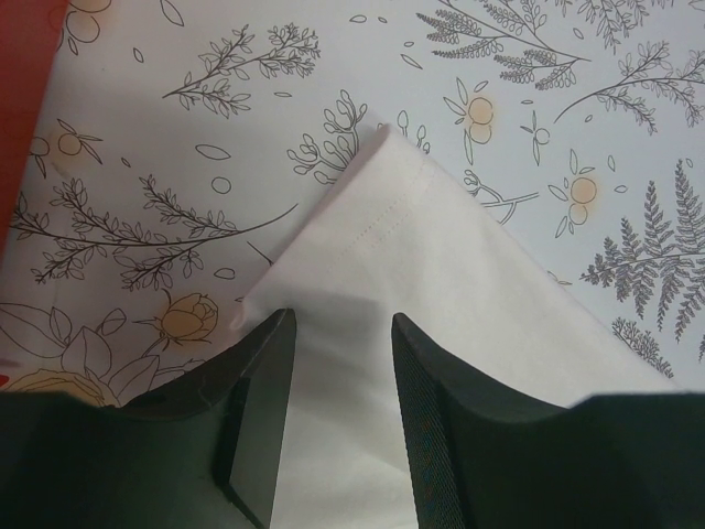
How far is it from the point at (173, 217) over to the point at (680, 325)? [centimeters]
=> It comes to 22.8 cm.
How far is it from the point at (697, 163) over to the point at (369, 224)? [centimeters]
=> It comes to 16.0 cm.
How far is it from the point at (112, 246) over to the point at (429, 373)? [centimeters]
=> It comes to 11.1 cm.
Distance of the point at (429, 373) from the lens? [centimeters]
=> It's roughly 8.9 cm from the lens.
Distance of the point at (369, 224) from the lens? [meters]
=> 0.154 m, roughly.
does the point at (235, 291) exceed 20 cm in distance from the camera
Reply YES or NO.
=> NO
